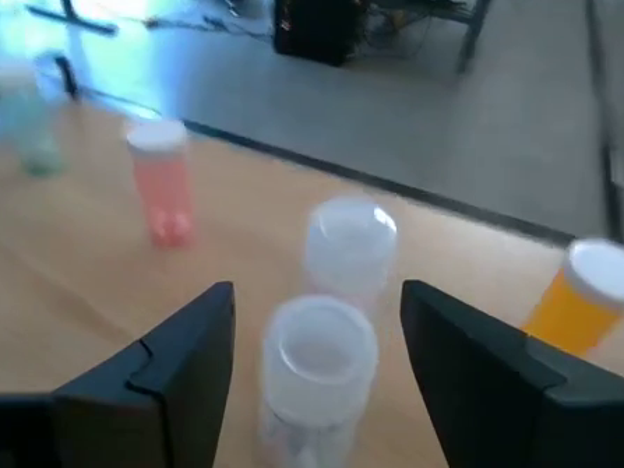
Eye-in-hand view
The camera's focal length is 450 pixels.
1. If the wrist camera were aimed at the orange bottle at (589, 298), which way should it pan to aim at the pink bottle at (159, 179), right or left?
Left.
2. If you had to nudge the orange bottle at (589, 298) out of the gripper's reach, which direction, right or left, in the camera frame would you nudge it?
Right.
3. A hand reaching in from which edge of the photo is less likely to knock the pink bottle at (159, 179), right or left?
Right.
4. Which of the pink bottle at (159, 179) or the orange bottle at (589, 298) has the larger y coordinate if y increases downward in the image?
The orange bottle.
